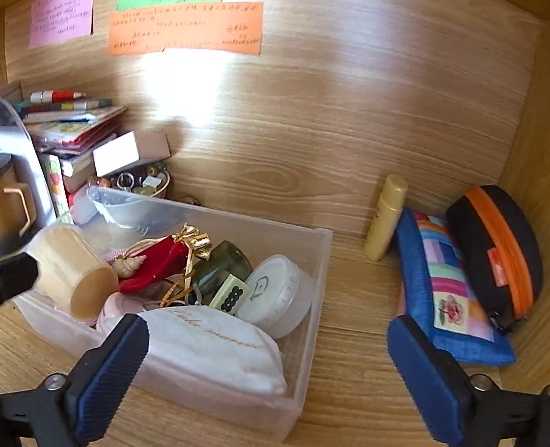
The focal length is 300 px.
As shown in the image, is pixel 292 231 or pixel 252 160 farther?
pixel 252 160

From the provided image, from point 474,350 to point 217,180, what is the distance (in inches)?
13.67

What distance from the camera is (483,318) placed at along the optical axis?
0.715ft

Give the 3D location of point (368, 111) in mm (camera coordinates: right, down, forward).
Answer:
(103, -124, 310)

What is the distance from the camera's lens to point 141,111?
35.0cm

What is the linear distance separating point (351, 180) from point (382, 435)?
10.91 inches

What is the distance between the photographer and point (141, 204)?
11.47 inches

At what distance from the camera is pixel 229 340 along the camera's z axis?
0.573ft

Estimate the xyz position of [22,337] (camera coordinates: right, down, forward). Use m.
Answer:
(-0.241, 0.106, 0.199)

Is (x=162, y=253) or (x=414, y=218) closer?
(x=162, y=253)

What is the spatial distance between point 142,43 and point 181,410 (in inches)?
15.26

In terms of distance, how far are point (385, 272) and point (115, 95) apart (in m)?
0.414

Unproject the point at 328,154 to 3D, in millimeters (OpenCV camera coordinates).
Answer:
(63, -81, 346)

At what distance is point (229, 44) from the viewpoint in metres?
0.293

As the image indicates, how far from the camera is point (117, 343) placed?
80 millimetres

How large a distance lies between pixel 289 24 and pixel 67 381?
337 mm

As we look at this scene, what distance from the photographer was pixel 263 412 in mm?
145

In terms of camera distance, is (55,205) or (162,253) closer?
(162,253)

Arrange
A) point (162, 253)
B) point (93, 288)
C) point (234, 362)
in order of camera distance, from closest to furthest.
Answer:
1. point (234, 362)
2. point (93, 288)
3. point (162, 253)

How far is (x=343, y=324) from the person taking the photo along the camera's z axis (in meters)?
0.274

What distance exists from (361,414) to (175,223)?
0.813ft

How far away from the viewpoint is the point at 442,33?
0.241 meters

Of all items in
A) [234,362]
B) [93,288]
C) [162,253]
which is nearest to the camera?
[234,362]
